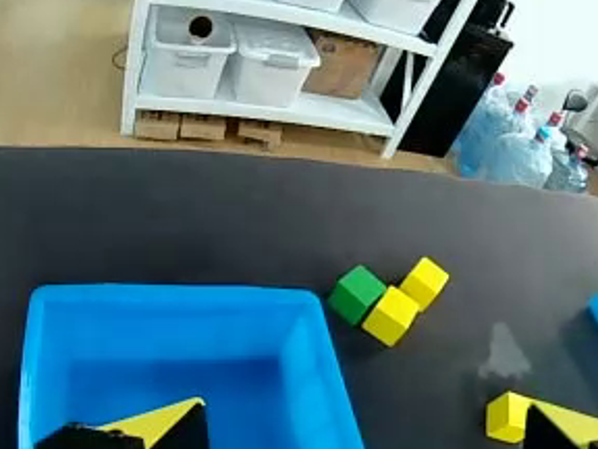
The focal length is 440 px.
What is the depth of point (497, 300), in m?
0.44
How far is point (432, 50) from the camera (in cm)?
155.0
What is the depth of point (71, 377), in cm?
22.2
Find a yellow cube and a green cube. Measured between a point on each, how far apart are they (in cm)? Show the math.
Yellow cube: pixel (393, 312), depth ≈ 33.5 cm
Green cube: pixel (356, 292), depth ≈ 33.6 cm
Difference across the image ≈ 3.3 cm
Depth difference = 33.6 - 33.5 = 0.1 cm
Straight-line distance = √(difference across the image² + depth difference²) = √(3.3² + 0.1²) = 3.3 cm
